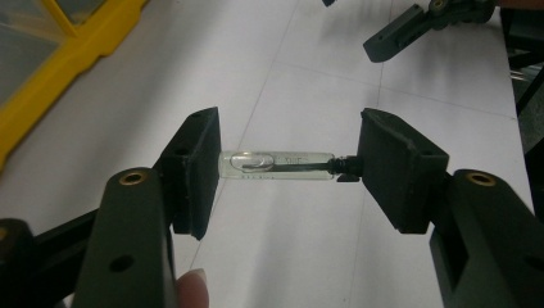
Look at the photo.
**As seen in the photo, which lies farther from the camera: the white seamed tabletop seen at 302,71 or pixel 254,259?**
The white seamed tabletop seen at 302,71

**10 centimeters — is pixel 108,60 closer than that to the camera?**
Nope

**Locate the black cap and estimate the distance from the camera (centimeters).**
347,166, 9.2 centimeters

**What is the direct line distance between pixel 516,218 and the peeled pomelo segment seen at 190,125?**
Not in frame

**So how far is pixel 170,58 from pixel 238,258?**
18.0 centimeters

